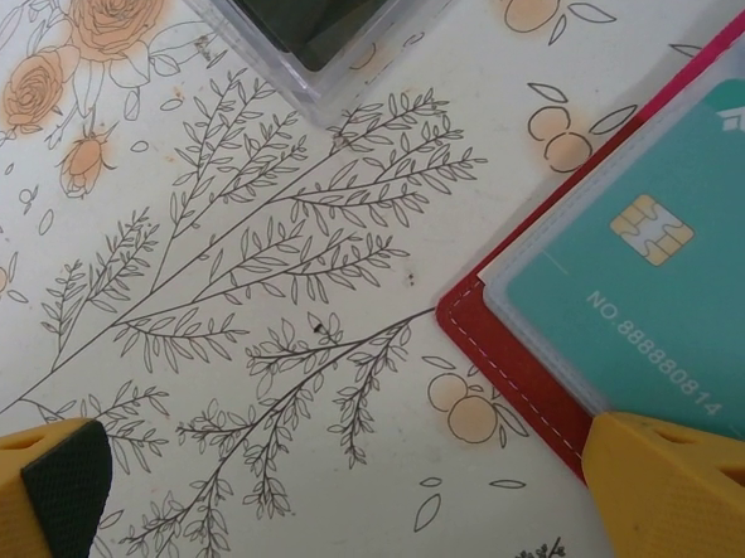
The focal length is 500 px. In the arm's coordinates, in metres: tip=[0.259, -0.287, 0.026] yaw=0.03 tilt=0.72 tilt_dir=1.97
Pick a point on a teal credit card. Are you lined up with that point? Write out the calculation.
Teal credit card: at (623, 294)
Spot straight below the gripper: (373, 427)
Error right in the picture ≈ 0.052 m
Error up in the picture ≈ 0.026 m
Picture right, in the arm's axes = (cos(yaw), sin(yaw)) = (cos(0.03), sin(0.03)) = (1.000, 0.030)
Picture up, in the arm's axes = (-sin(yaw), cos(yaw)) = (-0.030, 1.000)
Move = error right × picture right + error up × picture up = 0.052 × (1.000, 0.030) + 0.026 × (-0.030, 1.000) = (0.051, 0.028) m
New position = tip + move = (0.259, -0.287) + (0.051, 0.028) = (0.310, -0.259) m
Distance to move = √(0.051² + 0.028²) = 0.058 m
Lined up (within 0.02 m)? 0.058 ≥ 0.02, so no
